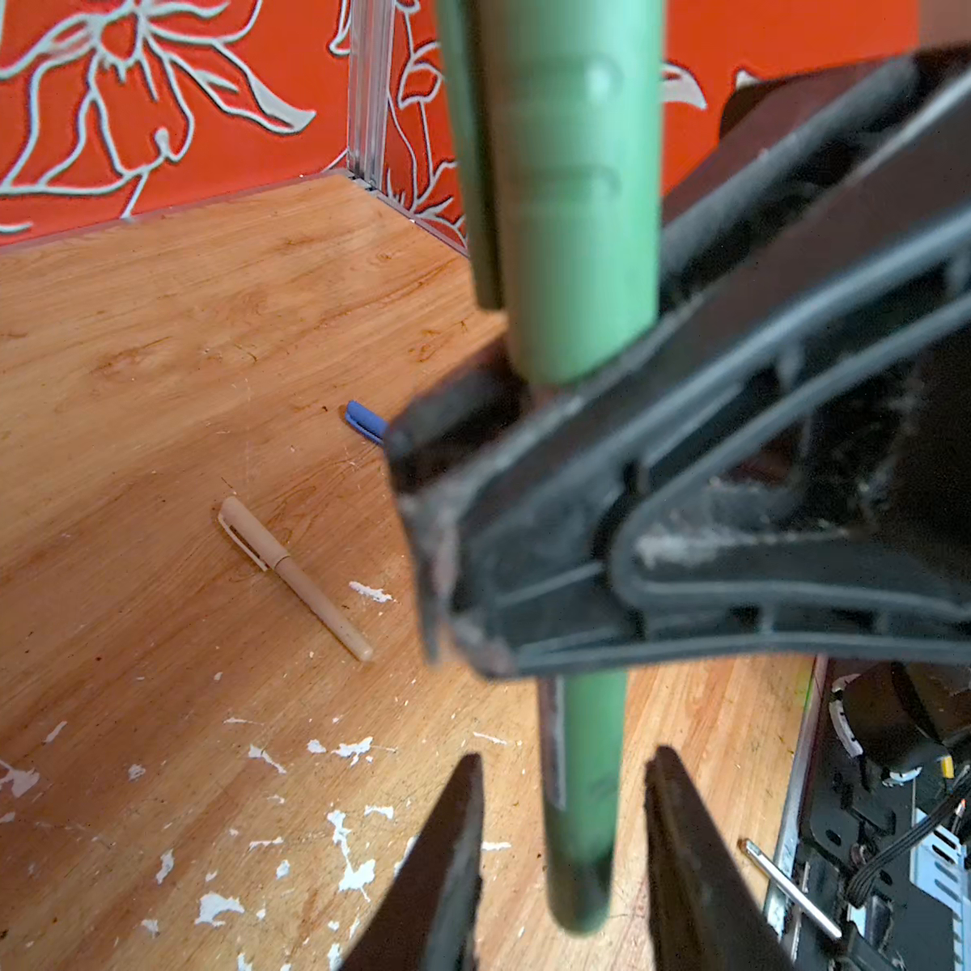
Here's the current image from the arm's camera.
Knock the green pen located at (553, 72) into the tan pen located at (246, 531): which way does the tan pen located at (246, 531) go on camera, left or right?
left

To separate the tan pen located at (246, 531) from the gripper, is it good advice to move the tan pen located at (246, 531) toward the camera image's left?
yes

